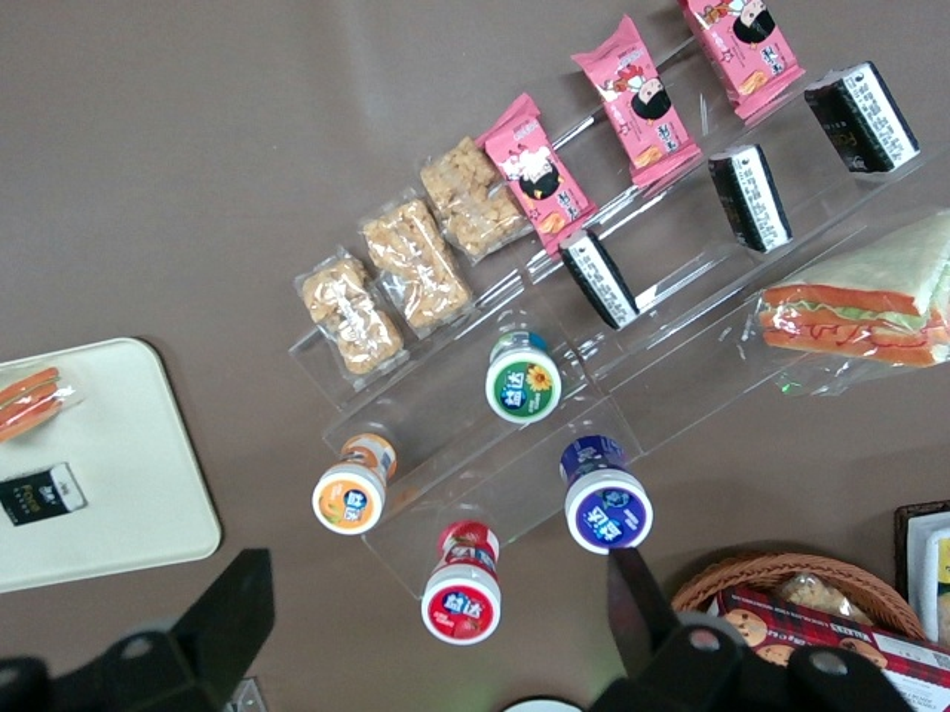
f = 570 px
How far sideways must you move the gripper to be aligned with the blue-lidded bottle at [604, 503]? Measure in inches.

right: 3.5

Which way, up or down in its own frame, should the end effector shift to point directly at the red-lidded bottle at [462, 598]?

down

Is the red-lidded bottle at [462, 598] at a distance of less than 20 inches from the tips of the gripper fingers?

Yep.

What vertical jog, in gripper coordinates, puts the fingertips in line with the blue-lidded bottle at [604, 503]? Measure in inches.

down: 2.7

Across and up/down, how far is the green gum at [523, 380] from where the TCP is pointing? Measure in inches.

right: 1.5, then up: 0.1

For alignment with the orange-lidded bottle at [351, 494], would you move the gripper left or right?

left

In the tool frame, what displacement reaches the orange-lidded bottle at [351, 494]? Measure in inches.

left: 3.6, then down: 3.5, then forward: 10.9

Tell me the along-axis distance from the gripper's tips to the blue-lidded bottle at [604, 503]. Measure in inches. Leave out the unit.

8.1

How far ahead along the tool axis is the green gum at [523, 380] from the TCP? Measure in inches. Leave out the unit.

10.3

